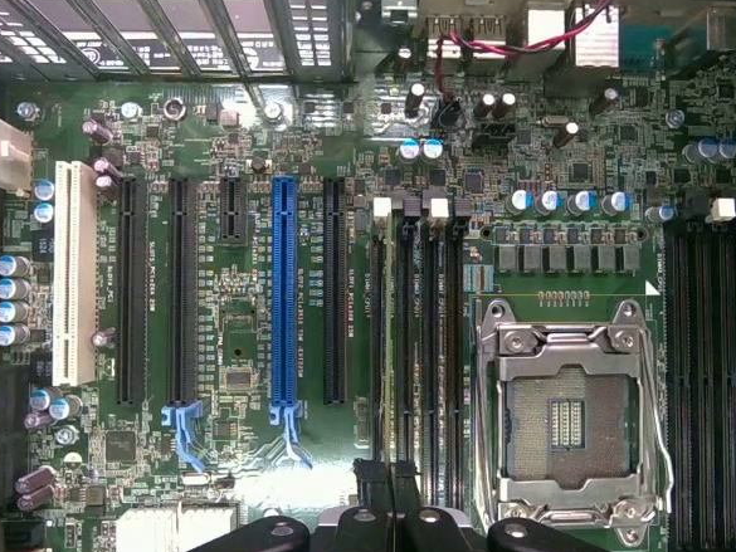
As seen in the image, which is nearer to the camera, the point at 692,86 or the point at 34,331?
the point at 34,331

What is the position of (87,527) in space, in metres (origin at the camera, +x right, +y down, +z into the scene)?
(-0.115, 0.103, 0.196)

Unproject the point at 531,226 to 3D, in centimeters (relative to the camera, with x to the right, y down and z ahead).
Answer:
(6.9, -2.1, 21.1)

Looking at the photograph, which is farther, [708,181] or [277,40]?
[708,181]

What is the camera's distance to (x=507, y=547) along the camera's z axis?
9.0 cm

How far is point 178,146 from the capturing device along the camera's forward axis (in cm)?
20.7

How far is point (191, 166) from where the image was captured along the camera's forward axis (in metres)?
0.207

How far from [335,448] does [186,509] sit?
6.4 cm

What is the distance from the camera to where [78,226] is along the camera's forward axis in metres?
0.191

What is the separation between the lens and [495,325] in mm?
207

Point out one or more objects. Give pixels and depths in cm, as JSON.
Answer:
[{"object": "processor socket", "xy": [571, 419], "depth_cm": 20.5}, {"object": "ram", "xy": [390, 337], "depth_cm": 20.4}]

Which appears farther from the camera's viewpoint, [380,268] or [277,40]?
[380,268]

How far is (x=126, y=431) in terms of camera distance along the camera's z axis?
0.198 meters

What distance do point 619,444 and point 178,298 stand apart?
19.4 cm

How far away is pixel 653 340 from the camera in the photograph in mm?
211

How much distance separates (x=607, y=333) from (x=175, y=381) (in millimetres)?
179

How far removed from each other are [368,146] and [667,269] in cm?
13.9

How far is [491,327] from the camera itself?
207 millimetres
